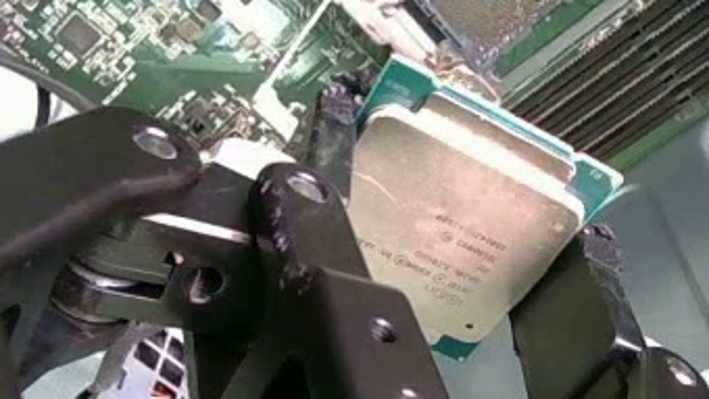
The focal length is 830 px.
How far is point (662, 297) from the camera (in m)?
0.25
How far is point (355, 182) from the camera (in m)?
0.14
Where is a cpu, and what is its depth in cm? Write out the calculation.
Pixel: (463, 212)
Edge pixels: (363, 109), (543, 275)
Size in pixels = √((543 - 363)² + (275 - 109)²) = 245 px
Real size ≈ 4.5 cm
Depth = focal length × real size / size in pixels = 830 × 4.5 / 245 = 15.2 cm
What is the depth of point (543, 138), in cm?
14.3
